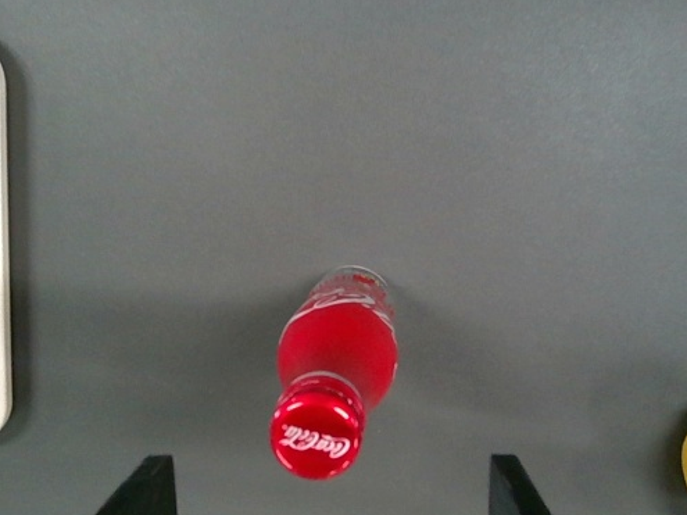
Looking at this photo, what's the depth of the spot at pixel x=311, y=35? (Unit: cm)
31.7cm
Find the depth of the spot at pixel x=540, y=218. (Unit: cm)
32.3cm
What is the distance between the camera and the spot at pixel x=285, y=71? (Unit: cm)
32.0cm
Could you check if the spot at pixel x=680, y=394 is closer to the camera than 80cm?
yes
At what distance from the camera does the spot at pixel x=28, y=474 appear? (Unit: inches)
14.1in
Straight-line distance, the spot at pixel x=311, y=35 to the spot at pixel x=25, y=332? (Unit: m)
0.258m
